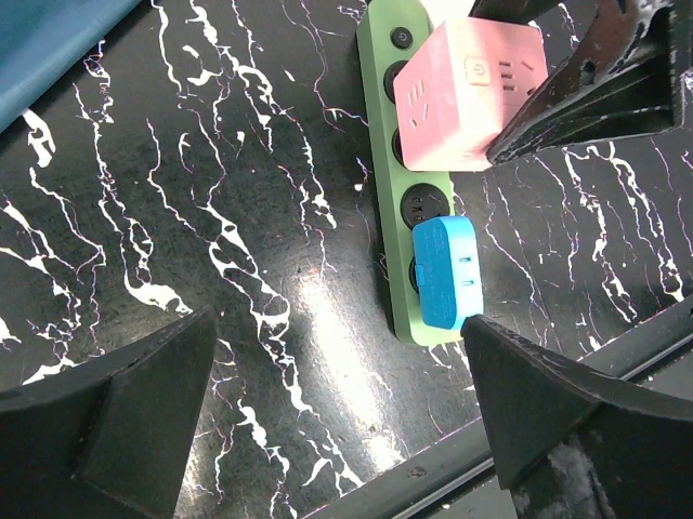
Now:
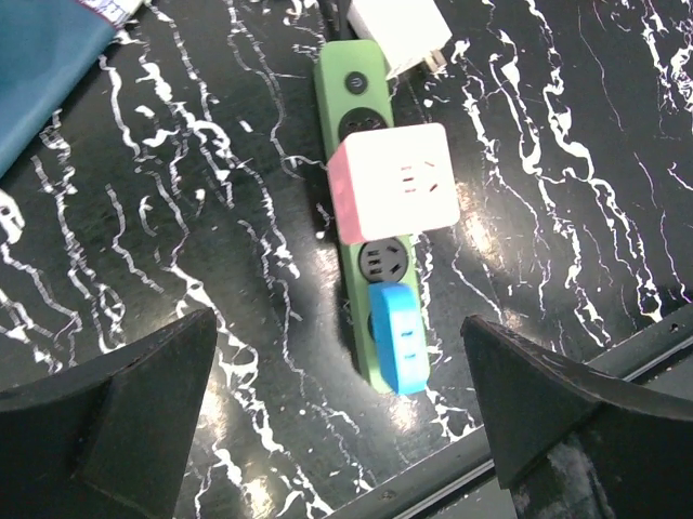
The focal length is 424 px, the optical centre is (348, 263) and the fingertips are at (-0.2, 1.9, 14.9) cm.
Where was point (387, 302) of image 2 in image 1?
[445, 228]
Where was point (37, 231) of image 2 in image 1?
[68, 157]
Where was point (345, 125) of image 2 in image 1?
[391, 75]
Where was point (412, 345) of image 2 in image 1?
[469, 271]
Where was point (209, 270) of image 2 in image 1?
[245, 213]
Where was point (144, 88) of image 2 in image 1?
[192, 28]
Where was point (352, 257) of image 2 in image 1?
[395, 204]
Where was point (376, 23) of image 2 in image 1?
out of view
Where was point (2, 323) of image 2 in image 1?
[21, 251]
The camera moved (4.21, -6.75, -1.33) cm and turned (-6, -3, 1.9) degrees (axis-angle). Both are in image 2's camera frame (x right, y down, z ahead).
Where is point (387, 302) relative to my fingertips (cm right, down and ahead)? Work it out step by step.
Same point in image 1: (445, 228)
Lens distortion: small
With the camera's turn undone = (445, 228) rotated by (6, 3, -1.9) degrees = (468, 178)
Parallax in y = 178 - 302 = -124 px
Pixels from centre = 178 - 263 = -85 px
Depth = (focal length * move down - pixels from centre * move ahead) / parallax = (424 * (-6.75) - (-85) * (-1.33)) / (-124) = (-2862 - 113.05) / (-124) = -2975.05 / (-124) = 24.0 cm
Right of the camera = (x - centre x) * depth / focal length = (387 - 348) * 24.0 / 424 = 2.2 cm
Down from the camera = (y - centre y) * depth / focal length = (302 - 263) * 24.0 / 424 = 2.2 cm
Offset = (right, down, depth) - fingertips = (2.2, 2.2, 24.0) - (-0.2, 1.9, 14.9) = (2.4, 0.3, 9.1) cm
Between the fingers? no
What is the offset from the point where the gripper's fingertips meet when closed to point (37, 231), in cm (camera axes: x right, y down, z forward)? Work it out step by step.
Same point in image 1: (68, 157)
Lens distortion: small
With the camera's turn undone = (68, 157) rotated by (6, 3, -1.9) degrees = (87, 122)
Parallax in y = 122 - 231 = -109 px
Pixels from centre = 122 - 263 = -141 px
Depth = (focal length * move down - pixels from centre * move ahead) / parallax = (424 * (-6.75) - (-141) * (-1.33)) / (-109) = (-2862 - 187.53) / (-109) = -3049.53 / (-109) = 28.0 cm
Right of the camera: about -20.8 cm
Down from the camera: about -2.1 cm
Offset = (right, down, depth) - fingertips = (-20.8, -2.1, 28.0) - (-0.2, 1.9, 14.9) = (-20.6, -4.0, 13.1) cm
Between the fingers? no
